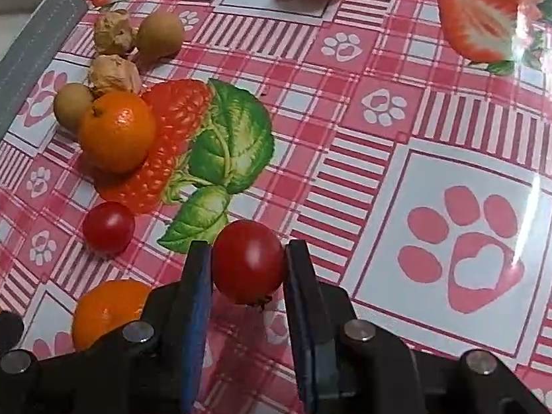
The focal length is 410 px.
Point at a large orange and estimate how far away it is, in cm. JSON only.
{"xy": [117, 131], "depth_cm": 16.8}
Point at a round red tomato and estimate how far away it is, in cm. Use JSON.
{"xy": [249, 265], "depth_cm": 10.5}
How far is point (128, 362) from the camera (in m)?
0.064
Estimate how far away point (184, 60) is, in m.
0.213
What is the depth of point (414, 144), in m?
0.149
